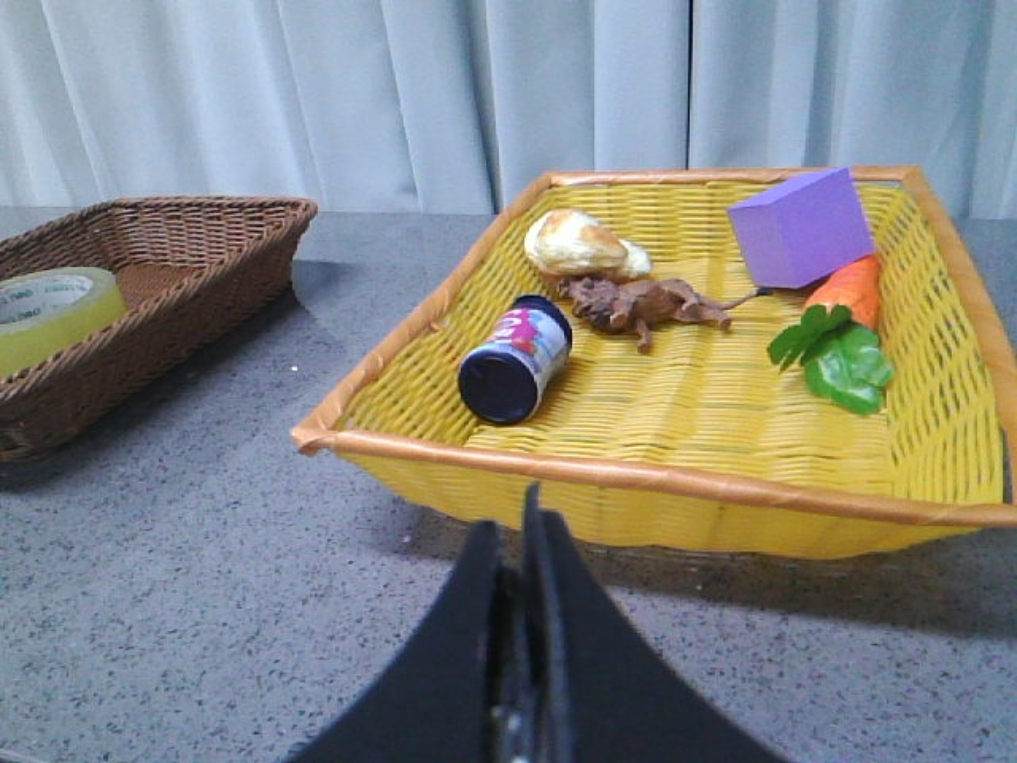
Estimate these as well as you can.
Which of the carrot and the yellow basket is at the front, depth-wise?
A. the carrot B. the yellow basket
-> B
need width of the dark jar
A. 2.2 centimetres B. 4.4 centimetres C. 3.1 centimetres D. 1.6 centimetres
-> B
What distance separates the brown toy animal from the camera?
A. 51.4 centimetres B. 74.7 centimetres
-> A
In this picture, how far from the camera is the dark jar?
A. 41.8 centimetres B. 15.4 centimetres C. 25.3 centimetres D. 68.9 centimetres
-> A
